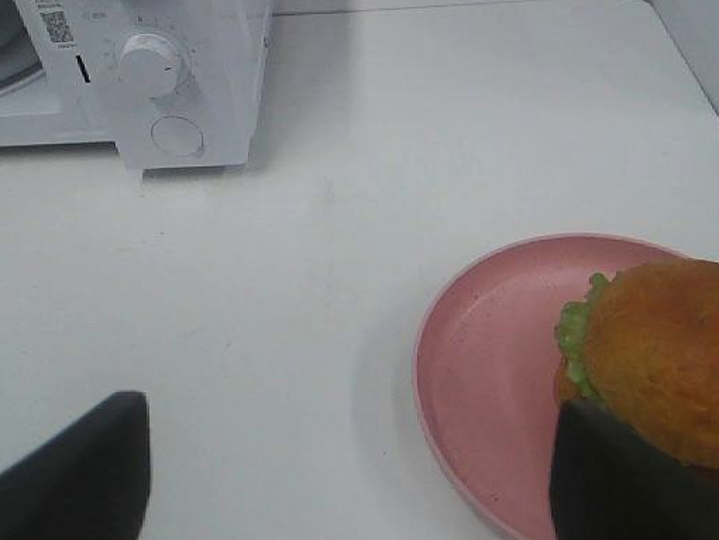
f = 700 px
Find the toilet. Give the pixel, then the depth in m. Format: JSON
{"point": null, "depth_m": null}
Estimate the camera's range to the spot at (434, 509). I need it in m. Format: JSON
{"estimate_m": 0.356}
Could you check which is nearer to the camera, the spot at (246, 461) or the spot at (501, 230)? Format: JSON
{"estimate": "spot at (246, 461)"}
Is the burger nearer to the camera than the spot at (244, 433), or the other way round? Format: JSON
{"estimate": "burger"}
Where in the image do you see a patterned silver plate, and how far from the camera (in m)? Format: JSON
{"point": null, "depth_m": null}
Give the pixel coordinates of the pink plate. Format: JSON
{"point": [482, 374]}
